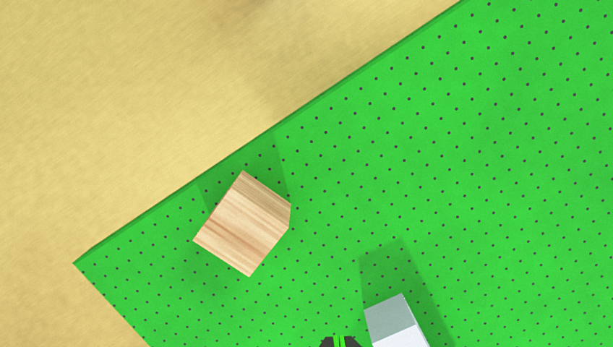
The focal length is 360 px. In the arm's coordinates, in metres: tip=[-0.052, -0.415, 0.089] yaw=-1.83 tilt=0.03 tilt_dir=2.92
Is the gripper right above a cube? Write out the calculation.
Cube: pixel (245, 224)
Going straight down, the gripper lands at: (322, 218)
Offset right in the image ≈ -0.048 m
Offset up in the image ≈ 0.015 m
Image right, in the arm's axes = (cos(yaw), sin(yaw)) = (cos(-1.83), sin(-1.83)) = (-0.256, -0.967)
Image up, in the arm's axes = (-sin(yaw), cos(yaw)) = (0.967, -0.256)
Move = offset right × image right + offset up × image up = -0.048 × (-0.256, -0.967) + 0.015 × (0.967, -0.256) = (0.027, 0.043) m
Goal = tip + move = (-0.052, -0.415) + (0.027, 0.043) = (-0.025, -0.372) m
Distance to move = √(0.027² + 0.043²) = 0.051 m
Lined up (within 0.02 m)? 0.051 ≥ 0.02, so no
